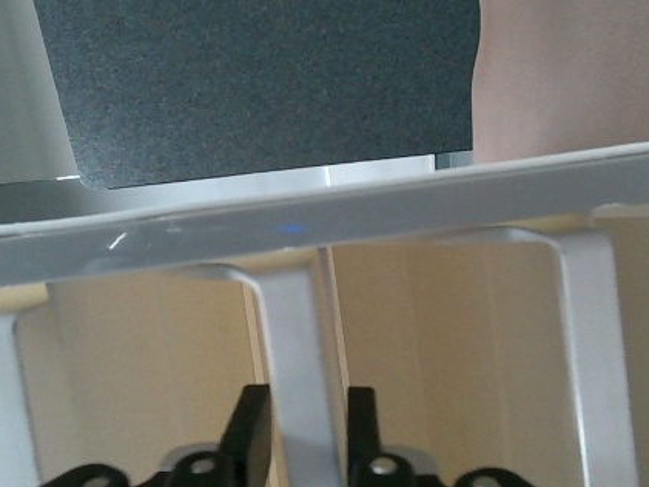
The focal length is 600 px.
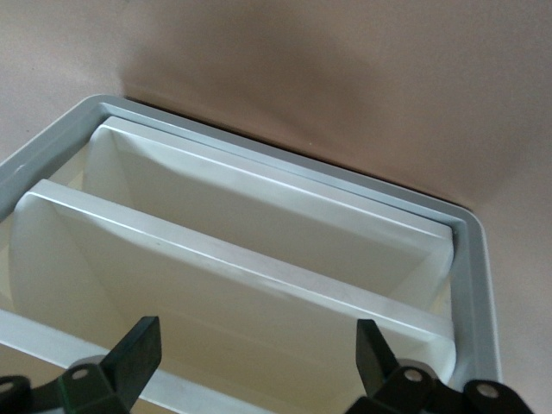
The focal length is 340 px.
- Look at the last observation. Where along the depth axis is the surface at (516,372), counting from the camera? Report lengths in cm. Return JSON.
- {"value_cm": 36.7}
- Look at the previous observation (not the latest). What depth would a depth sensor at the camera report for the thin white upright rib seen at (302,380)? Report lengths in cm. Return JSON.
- {"value_cm": 12.8}
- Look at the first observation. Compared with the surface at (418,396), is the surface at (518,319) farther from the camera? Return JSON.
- {"value": false}
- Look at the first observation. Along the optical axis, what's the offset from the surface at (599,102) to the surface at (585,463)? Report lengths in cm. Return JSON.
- {"value_cm": -16.9}
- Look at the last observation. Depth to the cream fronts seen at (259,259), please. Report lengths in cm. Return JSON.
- {"value_cm": 18.9}
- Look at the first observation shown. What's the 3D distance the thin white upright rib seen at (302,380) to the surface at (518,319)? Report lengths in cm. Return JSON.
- {"value_cm": 6.8}
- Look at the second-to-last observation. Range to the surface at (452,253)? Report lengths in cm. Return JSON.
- {"value_cm": 20.5}
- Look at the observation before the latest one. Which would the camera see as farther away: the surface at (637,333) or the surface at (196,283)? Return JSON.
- {"value": "surface at (637,333)"}
